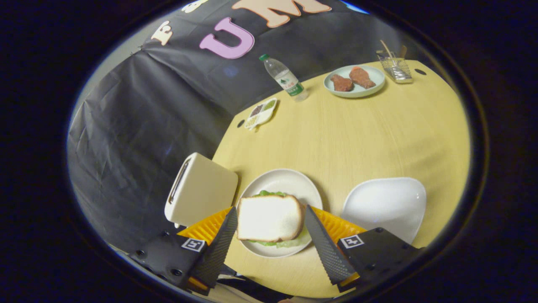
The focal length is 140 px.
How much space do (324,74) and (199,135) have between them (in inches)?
34.23

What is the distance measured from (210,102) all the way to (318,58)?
78.0 centimetres

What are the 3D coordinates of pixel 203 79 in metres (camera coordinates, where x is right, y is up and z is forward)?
(-0.442, 0.573, 0.678)

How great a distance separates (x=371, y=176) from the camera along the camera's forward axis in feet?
0.602

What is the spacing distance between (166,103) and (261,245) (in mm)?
1047

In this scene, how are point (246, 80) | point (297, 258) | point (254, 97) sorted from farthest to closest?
point (254, 97) → point (246, 80) → point (297, 258)

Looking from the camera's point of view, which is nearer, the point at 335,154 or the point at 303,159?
the point at 335,154

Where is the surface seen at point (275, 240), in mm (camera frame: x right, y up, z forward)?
(4, -143, 170)

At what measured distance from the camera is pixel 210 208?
0.300 m

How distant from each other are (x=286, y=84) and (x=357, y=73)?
240mm

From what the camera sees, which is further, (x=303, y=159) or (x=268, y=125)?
(x=268, y=125)

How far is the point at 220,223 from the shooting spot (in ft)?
0.333

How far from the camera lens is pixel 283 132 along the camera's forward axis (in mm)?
408

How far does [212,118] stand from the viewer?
89.0cm

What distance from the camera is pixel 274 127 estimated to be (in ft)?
1.472

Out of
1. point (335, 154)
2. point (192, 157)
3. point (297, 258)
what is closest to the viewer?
point (297, 258)

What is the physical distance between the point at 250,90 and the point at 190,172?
2.262 ft

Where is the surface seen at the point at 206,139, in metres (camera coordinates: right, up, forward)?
(-0.469, 0.139, 0.902)

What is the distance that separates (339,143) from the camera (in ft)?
0.868

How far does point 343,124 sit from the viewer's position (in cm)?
28.4

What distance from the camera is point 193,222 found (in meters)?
0.258

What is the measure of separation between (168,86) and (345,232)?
114.3 cm

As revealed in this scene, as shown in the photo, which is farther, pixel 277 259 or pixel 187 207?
pixel 187 207
